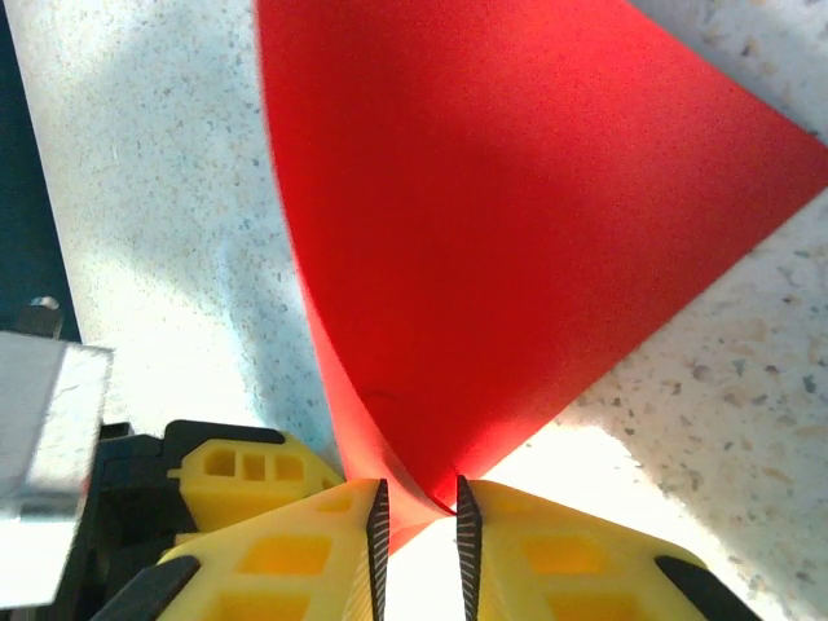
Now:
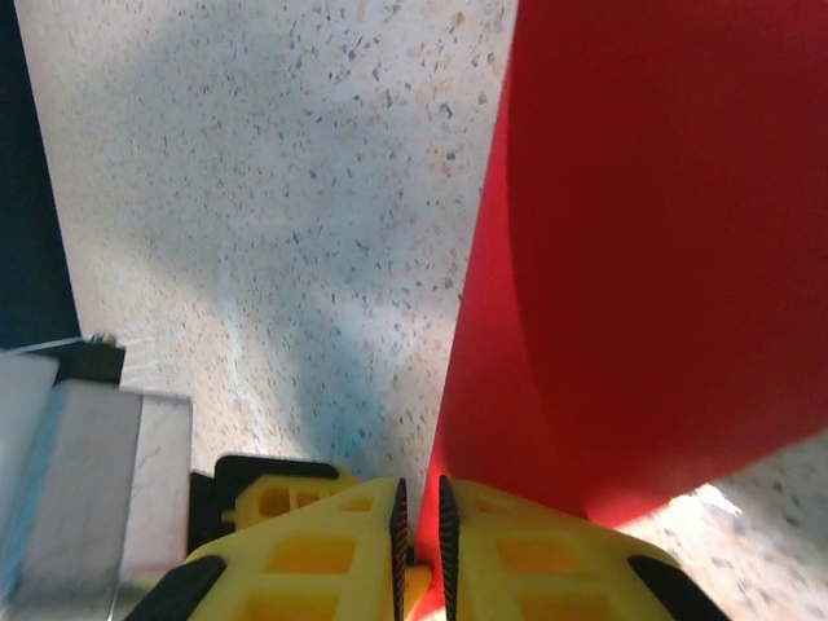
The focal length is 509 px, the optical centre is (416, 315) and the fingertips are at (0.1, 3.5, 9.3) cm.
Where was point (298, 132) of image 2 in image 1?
[241, 124]
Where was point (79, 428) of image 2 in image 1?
[3, 367]
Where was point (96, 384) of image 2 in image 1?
[28, 336]
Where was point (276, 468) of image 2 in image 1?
[223, 433]
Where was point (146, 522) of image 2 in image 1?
[56, 442]
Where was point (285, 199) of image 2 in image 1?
[236, 188]
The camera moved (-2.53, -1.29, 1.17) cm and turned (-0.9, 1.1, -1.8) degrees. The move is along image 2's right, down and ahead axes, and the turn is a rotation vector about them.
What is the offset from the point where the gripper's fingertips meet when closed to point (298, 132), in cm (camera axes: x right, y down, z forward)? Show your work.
In image 1: (241, 124)
Lens distortion: small
With the camera's turn undone = (241, 124) rotated by (0.9, -1.1, 1.8) degrees = (235, 108)
Shift in x = 235 - 298 = -63 px
Pixels from centre = 235 - 416 = -181 px
Depth = (focal length × move right - pixels from centre × move ahead) / shift = (509 × (-2.53) - (-181) × 1.17) / (-63) = (-1287.77 - (-211.77)) / (-63) = -1076 / (-63) = 17.1 cm
Right of the camera = (x - centre x) × depth / focal length = (298 - 416) × 17.1 / 509 = -4.0 cm
Down from the camera = (y - centre y) × depth / focal length = (132 - 315) × 17.1 / 509 = -6.1 cm
Offset = (right, down, depth) - fingertips = (-4.0, -6.1, 17.1) - (0.1, 3.5, 9.3) = (-4.1, -9.6, 7.8) cm
Between the fingers? no
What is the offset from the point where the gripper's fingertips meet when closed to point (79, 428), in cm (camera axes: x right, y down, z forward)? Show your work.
In image 1: (3, 367)
Lens distortion: small
With the camera's turn undone = (3, 367) rotated by (0.9, -1.1, 1.8) degrees = (-14, 346)
Shift in x = -14 - 79 = -93 px
Pixels from centre = -14 - 416 = -430 px
Depth = (focal length × move right - pixels from centre × move ahead) / shift = (509 × (-2.53) - (-430) × 1.17) / (-93) = (-1287.77 - (-503.1)) / (-93) = -784.67 / (-93) = 8.4 cm
Right of the camera = (x - centre x) × depth / focal length = (79 - 416) × 8.4 / 509 = -5.6 cm
Down from the camera = (y - centre y) × depth / focal length = (428 - 315) × 8.4 / 509 = 1.9 cm
Offset = (right, down, depth) - fingertips = (-5.6, 1.9, 8.4) - (0.1, 3.5, 9.3) = (-5.7, -1.6, -0.9) cm
Between the fingers? no
